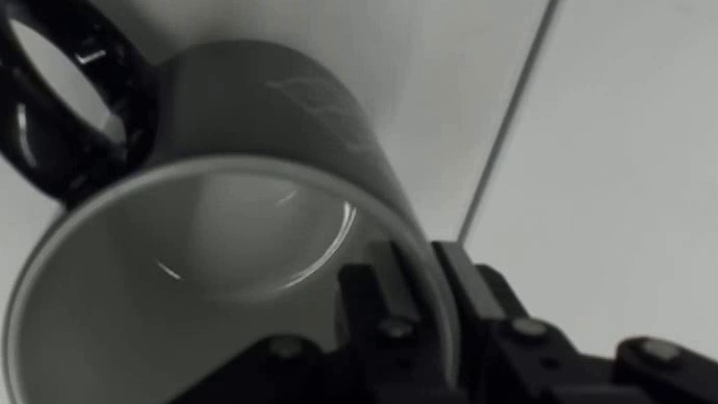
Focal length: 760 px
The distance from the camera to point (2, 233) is twenty-three centimetres.
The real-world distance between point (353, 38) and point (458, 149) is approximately five centimetres.
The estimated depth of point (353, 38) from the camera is twenty-two centimetres.
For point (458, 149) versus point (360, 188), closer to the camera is point (360, 188).
